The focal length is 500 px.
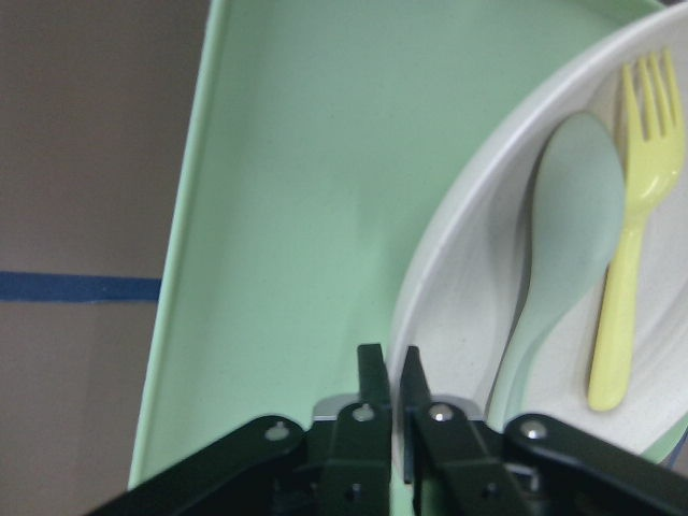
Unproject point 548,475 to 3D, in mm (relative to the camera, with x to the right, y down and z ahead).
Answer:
(39, 43, 99)

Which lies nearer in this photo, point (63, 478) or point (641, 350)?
point (63, 478)

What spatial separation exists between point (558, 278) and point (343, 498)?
0.108m

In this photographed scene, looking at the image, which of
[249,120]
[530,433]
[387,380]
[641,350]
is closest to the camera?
[530,433]

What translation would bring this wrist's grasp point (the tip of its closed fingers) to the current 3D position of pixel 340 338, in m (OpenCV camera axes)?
(-0.016, -0.006, 0.042)

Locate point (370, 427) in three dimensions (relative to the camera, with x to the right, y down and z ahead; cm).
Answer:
(0.4, 3.7, 10.8)

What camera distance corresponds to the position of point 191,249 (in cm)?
16.4

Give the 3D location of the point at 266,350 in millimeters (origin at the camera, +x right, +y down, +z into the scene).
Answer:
(-32, 35, 188)

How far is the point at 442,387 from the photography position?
17.3cm

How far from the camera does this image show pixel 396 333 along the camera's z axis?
0.455 ft

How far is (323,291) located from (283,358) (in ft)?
0.098

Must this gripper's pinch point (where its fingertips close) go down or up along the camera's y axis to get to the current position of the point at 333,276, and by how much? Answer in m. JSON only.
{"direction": "up", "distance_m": 0.031}

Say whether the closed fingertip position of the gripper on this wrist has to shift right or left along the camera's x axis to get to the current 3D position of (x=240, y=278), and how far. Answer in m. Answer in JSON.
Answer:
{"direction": "left", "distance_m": 0.050}

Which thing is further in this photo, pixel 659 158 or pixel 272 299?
pixel 272 299

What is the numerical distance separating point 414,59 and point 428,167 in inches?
1.53

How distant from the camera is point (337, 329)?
0.652ft

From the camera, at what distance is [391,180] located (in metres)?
0.186

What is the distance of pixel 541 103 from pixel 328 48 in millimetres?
69

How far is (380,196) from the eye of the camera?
7.33 inches

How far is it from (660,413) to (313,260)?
17.6 cm

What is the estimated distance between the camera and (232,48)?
0.148m

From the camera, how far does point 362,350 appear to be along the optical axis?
152mm

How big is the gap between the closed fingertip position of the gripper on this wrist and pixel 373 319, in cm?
4.8

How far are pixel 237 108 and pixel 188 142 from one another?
1.8 centimetres

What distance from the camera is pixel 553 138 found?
0.466 ft

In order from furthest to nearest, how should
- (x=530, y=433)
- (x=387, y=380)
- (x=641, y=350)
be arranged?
(x=641, y=350) → (x=387, y=380) → (x=530, y=433)

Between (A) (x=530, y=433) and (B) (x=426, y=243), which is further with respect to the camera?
(B) (x=426, y=243)
